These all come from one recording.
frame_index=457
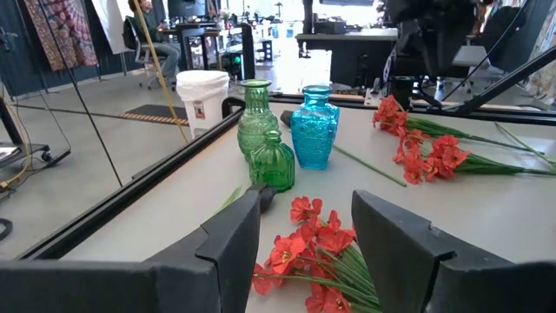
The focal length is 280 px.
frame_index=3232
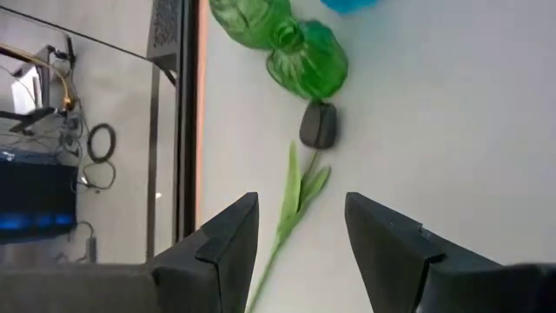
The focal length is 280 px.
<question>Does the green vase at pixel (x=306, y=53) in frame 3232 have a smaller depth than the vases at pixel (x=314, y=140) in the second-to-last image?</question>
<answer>Yes.</answer>
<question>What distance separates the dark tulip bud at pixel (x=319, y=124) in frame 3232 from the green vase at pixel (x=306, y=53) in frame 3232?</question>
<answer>6.3 centimetres.</answer>
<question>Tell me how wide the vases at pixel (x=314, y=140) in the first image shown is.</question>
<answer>6.9 centimetres.</answer>
